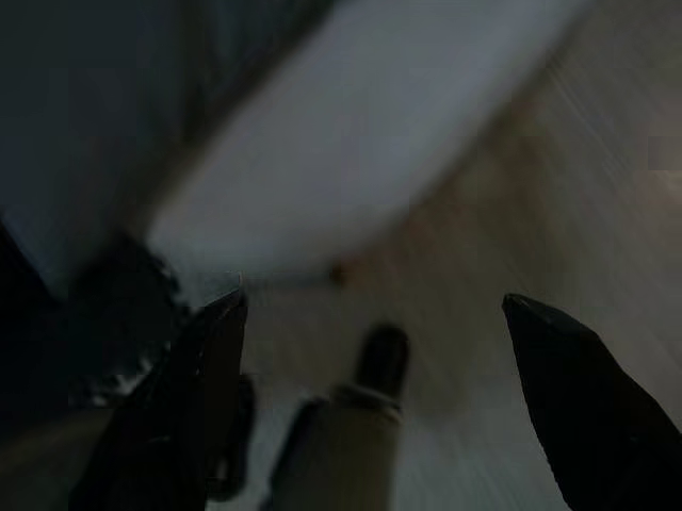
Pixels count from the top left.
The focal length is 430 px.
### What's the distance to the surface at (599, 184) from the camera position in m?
about 0.607 m

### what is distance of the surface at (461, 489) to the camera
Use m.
about 0.574 m

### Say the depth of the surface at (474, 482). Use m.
about 0.575 m

